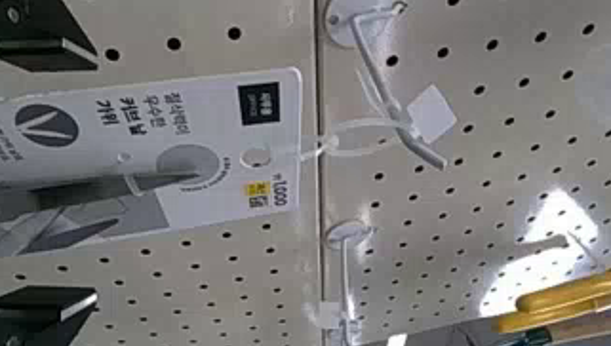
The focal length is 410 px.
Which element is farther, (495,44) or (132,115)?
(495,44)

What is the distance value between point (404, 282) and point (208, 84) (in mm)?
332

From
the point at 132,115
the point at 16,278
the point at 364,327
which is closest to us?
the point at 132,115

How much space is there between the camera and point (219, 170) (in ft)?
0.47

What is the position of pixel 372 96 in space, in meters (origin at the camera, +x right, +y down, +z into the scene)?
(0.037, -0.044, 0.238)

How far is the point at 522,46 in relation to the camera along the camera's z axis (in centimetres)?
24.1

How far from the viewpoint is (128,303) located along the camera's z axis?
1.044 ft

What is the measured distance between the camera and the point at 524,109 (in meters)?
0.28

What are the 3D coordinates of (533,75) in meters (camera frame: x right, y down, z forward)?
(0.137, -0.059, 0.257)

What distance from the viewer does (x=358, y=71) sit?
226 millimetres

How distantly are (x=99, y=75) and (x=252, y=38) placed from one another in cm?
7.5

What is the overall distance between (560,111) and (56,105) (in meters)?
0.30

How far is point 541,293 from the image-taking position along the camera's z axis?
26.0 cm

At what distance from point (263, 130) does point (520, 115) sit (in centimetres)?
21.2

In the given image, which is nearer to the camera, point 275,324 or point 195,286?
point 195,286

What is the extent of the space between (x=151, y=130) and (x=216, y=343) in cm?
32.6

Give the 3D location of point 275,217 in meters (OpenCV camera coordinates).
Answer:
(-0.022, 0.032, 0.291)

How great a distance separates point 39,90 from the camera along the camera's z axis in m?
0.19

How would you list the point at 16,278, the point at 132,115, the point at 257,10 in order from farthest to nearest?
the point at 16,278
the point at 257,10
the point at 132,115

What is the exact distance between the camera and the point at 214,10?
186 millimetres

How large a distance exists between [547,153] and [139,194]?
0.29m

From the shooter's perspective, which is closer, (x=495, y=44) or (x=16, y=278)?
(x=495, y=44)

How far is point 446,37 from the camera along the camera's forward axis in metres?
0.23
